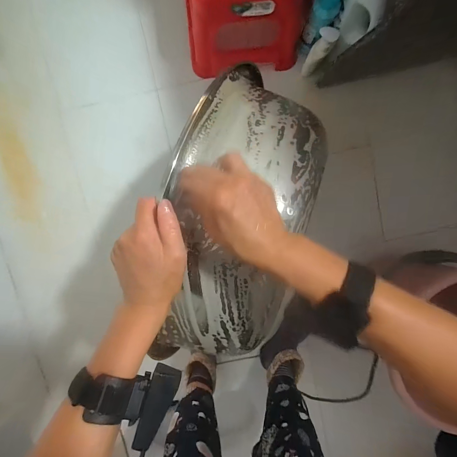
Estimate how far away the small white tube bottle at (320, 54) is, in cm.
71.9
